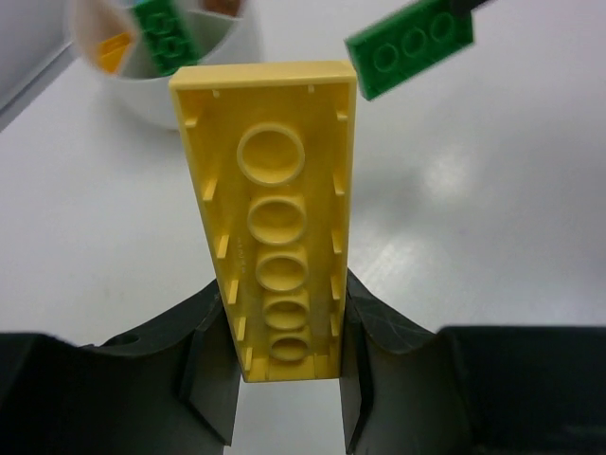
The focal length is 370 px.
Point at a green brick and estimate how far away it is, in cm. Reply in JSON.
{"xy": [173, 49], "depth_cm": 26.5}
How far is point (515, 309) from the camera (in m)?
0.294
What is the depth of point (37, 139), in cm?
37.7
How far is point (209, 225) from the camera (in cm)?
8.7
